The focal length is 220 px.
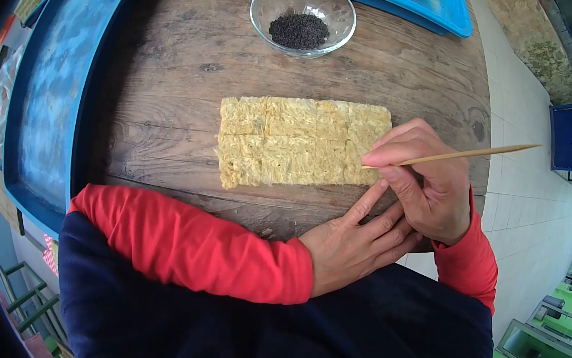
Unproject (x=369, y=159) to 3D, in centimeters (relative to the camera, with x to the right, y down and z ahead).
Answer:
(5.6, -1.3, 14.0)

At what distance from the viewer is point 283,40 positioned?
17.8 centimetres

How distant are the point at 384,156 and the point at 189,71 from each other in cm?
19.0

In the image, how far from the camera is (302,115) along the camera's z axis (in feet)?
0.58

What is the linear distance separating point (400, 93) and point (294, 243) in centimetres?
18.7

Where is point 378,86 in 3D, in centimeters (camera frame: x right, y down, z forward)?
(9.4, -9.6, 20.0)

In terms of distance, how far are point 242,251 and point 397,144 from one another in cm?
13.9

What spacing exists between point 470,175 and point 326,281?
231mm

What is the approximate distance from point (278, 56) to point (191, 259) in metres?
0.20

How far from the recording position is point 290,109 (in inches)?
6.86

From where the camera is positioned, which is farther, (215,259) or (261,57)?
(261,57)

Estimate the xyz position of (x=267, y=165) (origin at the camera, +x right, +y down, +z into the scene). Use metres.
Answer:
(-0.015, -0.010, 0.176)

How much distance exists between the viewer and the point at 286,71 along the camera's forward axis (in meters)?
0.19

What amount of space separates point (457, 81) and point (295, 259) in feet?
0.96

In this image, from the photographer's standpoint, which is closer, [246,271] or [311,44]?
[246,271]

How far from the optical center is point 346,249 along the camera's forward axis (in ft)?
0.60

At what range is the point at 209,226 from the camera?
0.558ft

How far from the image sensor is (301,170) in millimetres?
179

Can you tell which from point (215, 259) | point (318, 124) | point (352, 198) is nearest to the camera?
point (215, 259)

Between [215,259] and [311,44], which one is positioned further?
[311,44]

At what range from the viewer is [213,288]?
157 millimetres

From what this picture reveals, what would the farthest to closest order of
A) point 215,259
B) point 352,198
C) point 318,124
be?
point 352,198 → point 318,124 → point 215,259

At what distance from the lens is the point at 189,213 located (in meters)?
0.17
